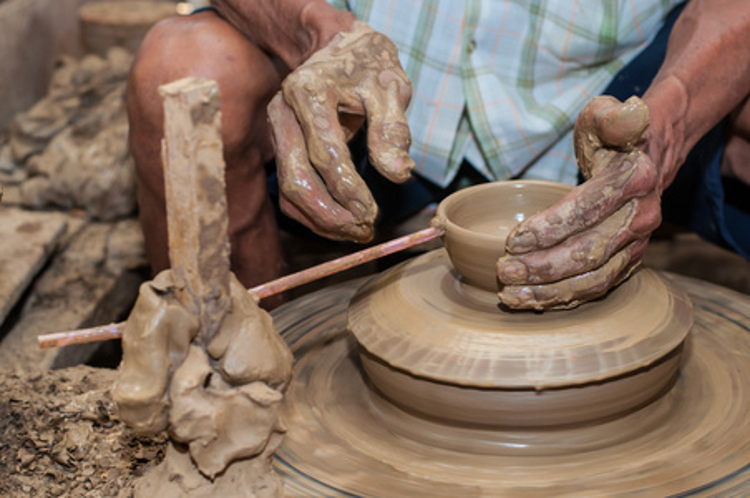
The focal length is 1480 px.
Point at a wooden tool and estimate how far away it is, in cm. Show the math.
Position in the image: (262, 288)
Endpoints: (40, 347), (442, 234)
Span in the image = sqrt((442 - 40)**2 + (347 - 234)**2) = 418 px
Real span ~ 33.0 cm
Distance = focal length * real span / span in the image = 1480 * 33.0 / 418 = 116.8 cm
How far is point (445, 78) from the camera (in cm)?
154.4
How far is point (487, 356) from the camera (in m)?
1.157
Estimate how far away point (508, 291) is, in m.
1.185
